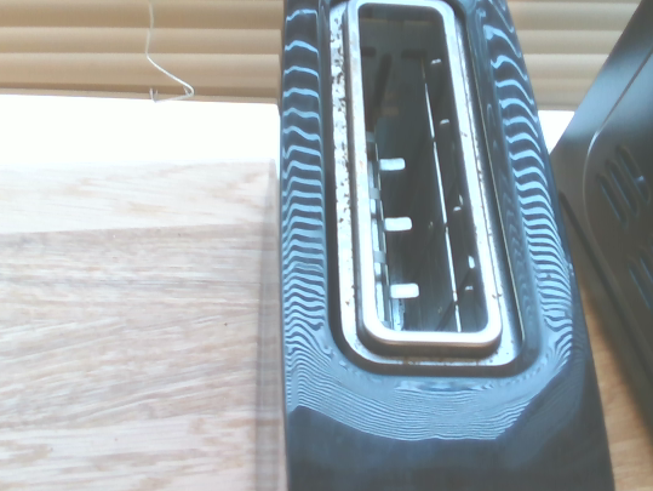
range to point (193, 458) (mm): 310
distance from camera to the toaster seen at (311, 309) (mm): 191
extra camera distance point (32, 155) compared to point (522, 289) (mm): 173
the toaster seen at (311, 309)–point (446, 143) distance (mm): 82
